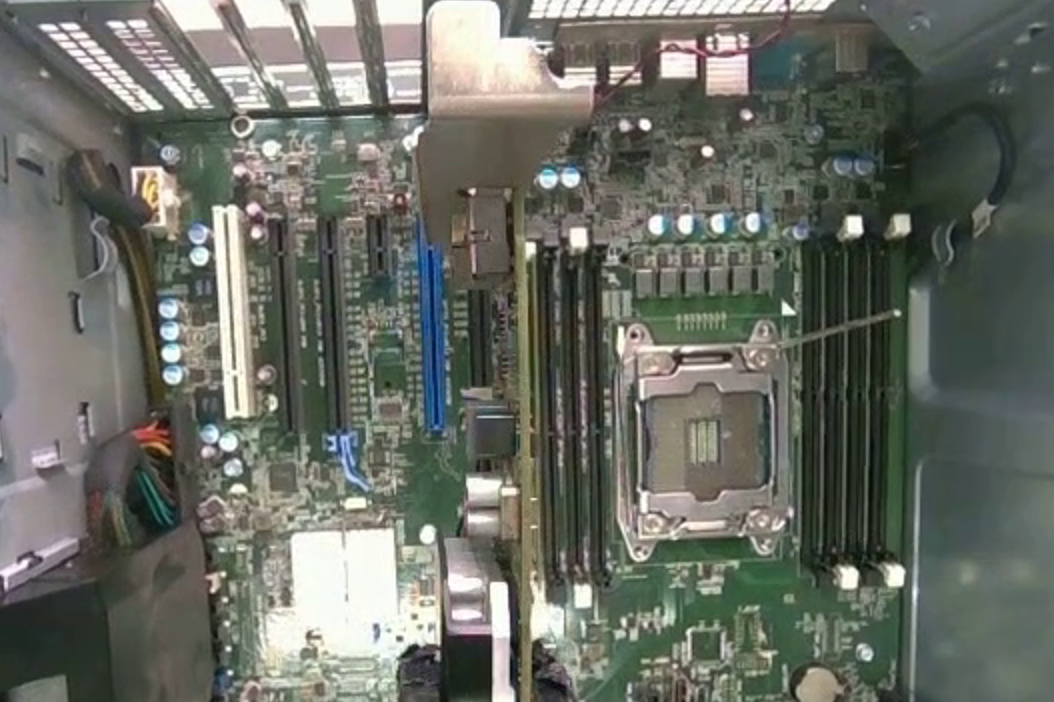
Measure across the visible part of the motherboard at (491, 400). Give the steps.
Actual size ≈ 30.5 cm
Edges: (194, 407), (902, 391)
Size in pixels = √((902 − 194)² + (407 − 391)²) = 708 px
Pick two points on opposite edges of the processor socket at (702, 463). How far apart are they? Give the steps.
Actual size ≈ 8.4 cm
Edges: (699, 345), (704, 539)
Size in pixels = √((704 − 699)² + (539 − 345)²) = 194 px
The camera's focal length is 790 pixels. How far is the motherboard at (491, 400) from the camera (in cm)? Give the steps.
Distance = focal length × actual size ÷ size in pixels = 790 × 30.5 ÷ 708 = 34.0 cm
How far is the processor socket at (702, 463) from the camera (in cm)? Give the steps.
Distance = focal length × actual size ÷ size in pixels = 790 × 8.4 ÷ 194 = 34.2 cm
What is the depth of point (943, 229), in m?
0.315
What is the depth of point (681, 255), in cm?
33.4
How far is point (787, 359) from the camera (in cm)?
33.9
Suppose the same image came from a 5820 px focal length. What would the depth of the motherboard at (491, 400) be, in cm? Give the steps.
Distance = focal length × actual size ÷ size in pixels = 5820 × 30.5 ÷ 708 = 250.7 cm
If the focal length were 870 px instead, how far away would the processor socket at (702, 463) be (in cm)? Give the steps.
Distance = focal length × actual size ÷ size in pixels = 870 × 8.4 ÷ 194 = 37.7 cm
